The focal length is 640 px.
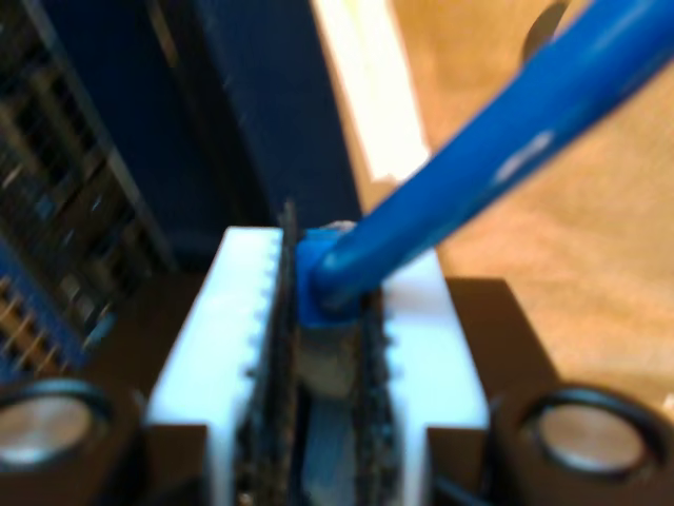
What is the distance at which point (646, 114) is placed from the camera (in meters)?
0.378

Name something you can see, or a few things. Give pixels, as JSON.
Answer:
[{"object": "blue cable", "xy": [506, 138]}]

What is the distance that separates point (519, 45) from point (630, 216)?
0.458 ft

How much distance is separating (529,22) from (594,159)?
0.100 m

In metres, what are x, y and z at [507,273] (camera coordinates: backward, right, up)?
(-0.495, 0.125, -0.017)

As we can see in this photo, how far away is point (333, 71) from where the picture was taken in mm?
424

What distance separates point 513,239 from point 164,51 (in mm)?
284

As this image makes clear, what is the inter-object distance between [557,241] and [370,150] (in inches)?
5.88

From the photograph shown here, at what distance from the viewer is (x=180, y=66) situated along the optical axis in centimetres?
46.9

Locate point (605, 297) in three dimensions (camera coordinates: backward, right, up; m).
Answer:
(-0.477, 0.192, -0.035)

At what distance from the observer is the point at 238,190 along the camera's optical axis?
548 millimetres

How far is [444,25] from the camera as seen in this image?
0.374 meters

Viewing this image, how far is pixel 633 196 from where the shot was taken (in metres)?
0.415

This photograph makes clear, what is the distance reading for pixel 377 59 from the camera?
0.405m

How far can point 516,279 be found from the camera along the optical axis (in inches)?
19.51
